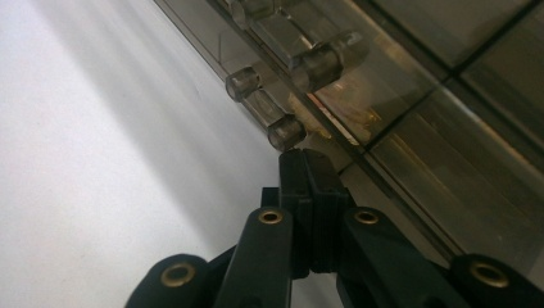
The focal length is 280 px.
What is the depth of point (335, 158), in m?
0.084
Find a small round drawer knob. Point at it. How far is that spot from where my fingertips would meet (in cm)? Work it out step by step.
Where the fingertips would meet: at (293, 170), depth ~ 11.2 cm
Small round drawer knob: at (286, 132), depth ~ 8.8 cm
Forward = object depth - fingertip depth = 8.8 - 11.2 = -2.4 cm
Right of the fingertips ~ -0.4 cm
Down from the fingertips ~ -1.3 cm
Total distance = sqrt(forward**2 + right**2 + down**2) = sqrt((-2.4)**2 + (-0.4)**2 + (-1.3)**2) = 2.8 cm
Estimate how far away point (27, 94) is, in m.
0.110
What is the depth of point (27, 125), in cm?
10.5
